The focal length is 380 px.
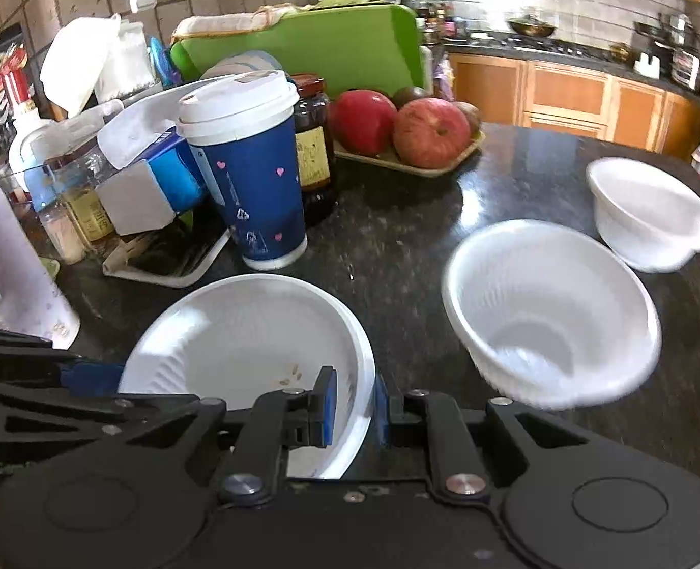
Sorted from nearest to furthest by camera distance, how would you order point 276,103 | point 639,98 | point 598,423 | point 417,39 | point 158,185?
point 598,423 → point 276,103 → point 158,185 → point 417,39 → point 639,98

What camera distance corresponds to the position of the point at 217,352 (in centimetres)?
19.2

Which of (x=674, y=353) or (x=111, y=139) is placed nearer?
(x=674, y=353)

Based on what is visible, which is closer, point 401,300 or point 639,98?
point 401,300

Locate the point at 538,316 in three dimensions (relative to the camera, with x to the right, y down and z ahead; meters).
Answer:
(0.132, 0.023, 0.243)

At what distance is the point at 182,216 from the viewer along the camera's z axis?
1.039 feet

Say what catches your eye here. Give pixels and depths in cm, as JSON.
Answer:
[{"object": "blue cup", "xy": [251, 177], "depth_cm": 25.0}]

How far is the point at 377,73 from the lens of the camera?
0.509 m

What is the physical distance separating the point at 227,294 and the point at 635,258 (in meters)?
0.307

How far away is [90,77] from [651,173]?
0.576 meters

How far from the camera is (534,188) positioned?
1.215ft

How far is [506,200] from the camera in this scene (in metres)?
0.357

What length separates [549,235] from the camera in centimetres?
22.5

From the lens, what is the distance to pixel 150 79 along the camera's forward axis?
35.2 cm

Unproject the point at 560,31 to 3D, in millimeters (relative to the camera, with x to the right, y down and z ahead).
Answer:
(1570, -1908, 2050)

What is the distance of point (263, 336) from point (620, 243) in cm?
28.1

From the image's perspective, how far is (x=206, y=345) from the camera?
19.0 centimetres

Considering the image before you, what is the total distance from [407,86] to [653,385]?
46.2cm
